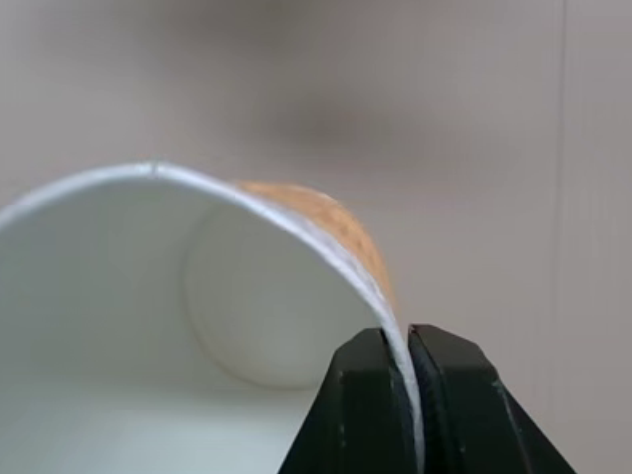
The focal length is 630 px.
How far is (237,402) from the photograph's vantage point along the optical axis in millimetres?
140

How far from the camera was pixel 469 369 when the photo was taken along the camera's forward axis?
74mm

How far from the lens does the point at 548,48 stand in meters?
0.374

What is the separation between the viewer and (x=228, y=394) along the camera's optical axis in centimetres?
14.1

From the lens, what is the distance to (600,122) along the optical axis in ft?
1.262

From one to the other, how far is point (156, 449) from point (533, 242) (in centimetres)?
29.5

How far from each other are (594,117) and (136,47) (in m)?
0.266

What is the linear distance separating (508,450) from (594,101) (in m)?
0.368

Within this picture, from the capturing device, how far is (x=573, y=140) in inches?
14.82

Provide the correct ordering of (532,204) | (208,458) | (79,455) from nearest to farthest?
(79,455), (208,458), (532,204)

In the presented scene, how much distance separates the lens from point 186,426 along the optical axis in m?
0.126

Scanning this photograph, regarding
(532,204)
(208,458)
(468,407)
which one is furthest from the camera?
(532,204)

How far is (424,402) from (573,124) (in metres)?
0.346

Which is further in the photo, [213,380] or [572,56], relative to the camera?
[572,56]

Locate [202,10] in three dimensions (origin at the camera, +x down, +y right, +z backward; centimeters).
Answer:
(-10.5, -5.3, -30.3)

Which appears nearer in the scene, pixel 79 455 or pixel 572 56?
pixel 79 455

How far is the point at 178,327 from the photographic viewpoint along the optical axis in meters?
0.142

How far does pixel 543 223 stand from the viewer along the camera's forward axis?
36.6 centimetres

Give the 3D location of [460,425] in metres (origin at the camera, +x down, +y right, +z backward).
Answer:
(0.020, 0.015, -0.066)

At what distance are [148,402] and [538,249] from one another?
0.956ft

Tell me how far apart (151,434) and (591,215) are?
1.087 feet

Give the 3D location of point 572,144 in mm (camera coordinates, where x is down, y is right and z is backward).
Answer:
(-54, 152, -376)
